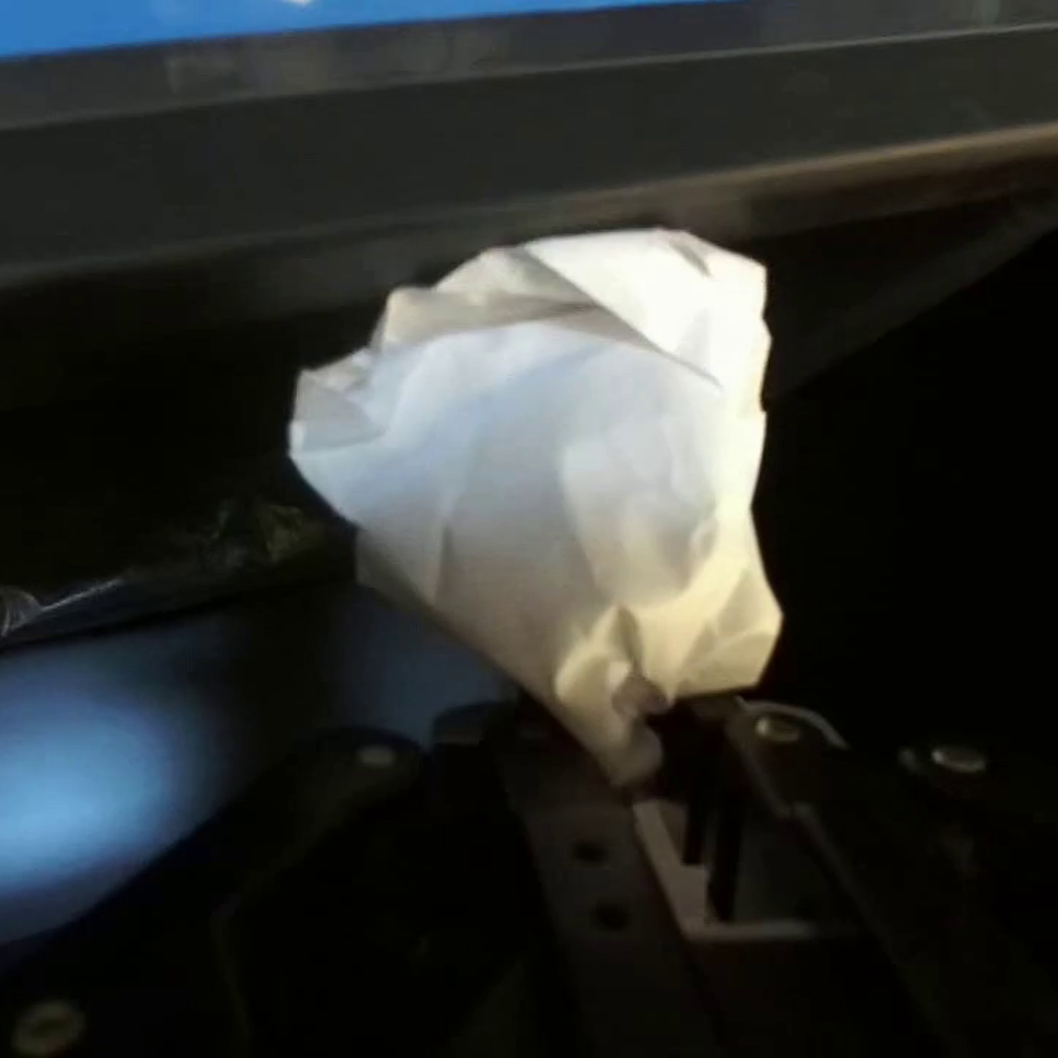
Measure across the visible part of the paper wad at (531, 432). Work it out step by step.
Actual size ≈ 5.5 cm
Opposite edges: (524, 244), (541, 699)
Apparent size = √((541 - 524)² + (699 - 244)²) = 455 px
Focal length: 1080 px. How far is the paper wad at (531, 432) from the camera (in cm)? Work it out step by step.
Distance from the camera = focal length · actual size / apparent size = 1080 · 5.5 / 455 = 13.1 cm
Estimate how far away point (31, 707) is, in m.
0.537
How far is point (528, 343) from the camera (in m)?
0.130
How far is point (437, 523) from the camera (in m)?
0.132
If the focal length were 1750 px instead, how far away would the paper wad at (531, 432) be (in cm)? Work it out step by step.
Distance from the camera = focal length · actual size / apparent size = 1750 · 5.5 / 455 = 21.2 cm
